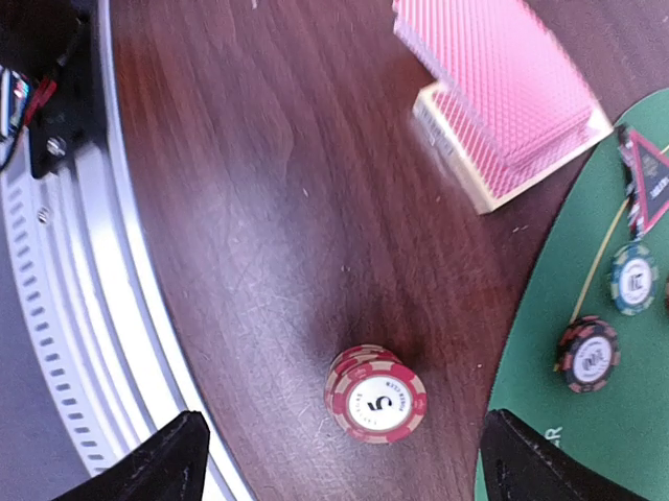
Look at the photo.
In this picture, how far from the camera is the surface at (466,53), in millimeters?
Maybe 135 millimeters.

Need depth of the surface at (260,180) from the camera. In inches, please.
It's 6.9 inches away.

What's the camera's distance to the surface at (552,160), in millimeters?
It's about 147 millimeters away.

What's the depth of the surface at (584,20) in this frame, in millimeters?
163 millimeters or so.

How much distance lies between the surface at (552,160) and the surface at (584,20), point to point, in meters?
0.127 meters

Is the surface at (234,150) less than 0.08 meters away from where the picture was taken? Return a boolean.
False

